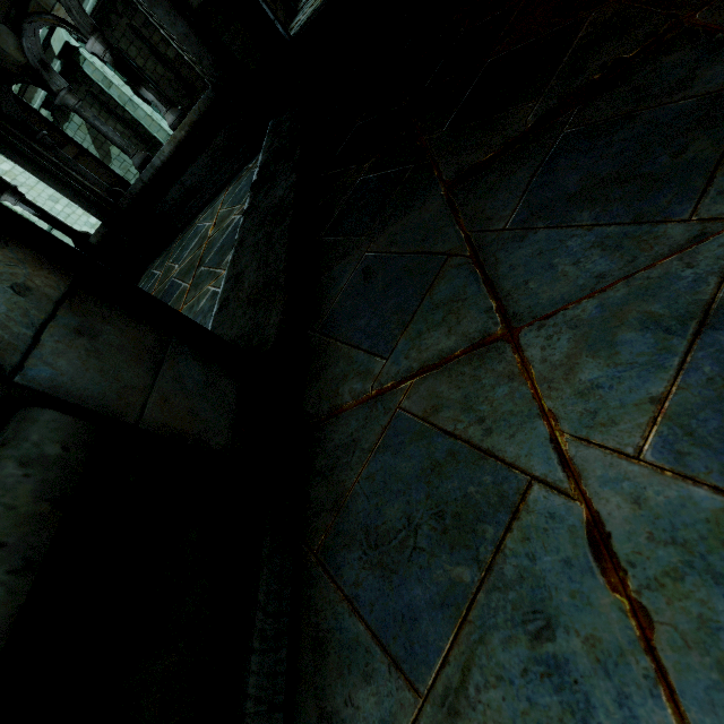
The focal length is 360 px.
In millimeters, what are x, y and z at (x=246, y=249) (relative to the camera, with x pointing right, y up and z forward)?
(-945, 918, 2951)

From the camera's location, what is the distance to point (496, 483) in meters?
0.95

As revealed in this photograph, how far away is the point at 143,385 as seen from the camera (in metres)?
1.19

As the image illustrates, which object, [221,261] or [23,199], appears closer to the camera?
[221,261]

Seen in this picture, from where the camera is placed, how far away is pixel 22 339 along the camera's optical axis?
3.18 feet

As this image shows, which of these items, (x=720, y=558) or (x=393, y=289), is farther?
(x=393, y=289)

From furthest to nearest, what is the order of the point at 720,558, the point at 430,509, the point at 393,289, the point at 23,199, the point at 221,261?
the point at 23,199 > the point at 221,261 > the point at 393,289 > the point at 430,509 > the point at 720,558

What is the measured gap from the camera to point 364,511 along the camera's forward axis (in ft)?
3.79

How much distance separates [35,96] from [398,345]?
20.7 meters

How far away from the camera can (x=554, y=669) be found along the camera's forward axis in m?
0.71

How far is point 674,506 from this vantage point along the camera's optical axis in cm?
72

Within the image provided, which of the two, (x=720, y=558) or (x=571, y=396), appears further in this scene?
(x=571, y=396)

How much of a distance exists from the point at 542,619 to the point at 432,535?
0.30m

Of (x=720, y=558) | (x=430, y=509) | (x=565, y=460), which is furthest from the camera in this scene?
(x=430, y=509)

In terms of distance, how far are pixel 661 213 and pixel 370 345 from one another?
3.33 ft

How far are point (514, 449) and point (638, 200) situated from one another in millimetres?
874

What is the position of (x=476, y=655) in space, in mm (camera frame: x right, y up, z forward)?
(252, -645, 795)

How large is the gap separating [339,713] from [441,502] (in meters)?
0.57

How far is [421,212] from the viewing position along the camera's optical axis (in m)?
1.76

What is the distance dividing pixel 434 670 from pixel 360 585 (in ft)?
0.92

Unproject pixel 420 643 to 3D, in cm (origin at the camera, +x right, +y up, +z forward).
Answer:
(14, -68, 88)

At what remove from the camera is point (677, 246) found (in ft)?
3.22

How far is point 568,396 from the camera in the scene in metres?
0.94
